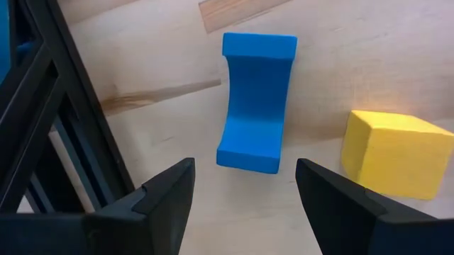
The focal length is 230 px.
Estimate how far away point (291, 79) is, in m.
0.120
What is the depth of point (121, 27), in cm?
13.1
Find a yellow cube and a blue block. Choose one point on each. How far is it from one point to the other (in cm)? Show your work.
Yellow cube: at (398, 148), depth ≈ 9.3 cm
Blue block: at (262, 85), depth ≈ 11.3 cm
Gap in the image plane ≈ 6.0 cm
Depth gap = 11.3 - 9.3 = 2.0 cm
Distance = sqrt(gap in the image plane^2 + depth gap^2) = sqrt(6.0^2 + 2.0^2) = 6.3 cm
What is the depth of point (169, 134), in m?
0.145
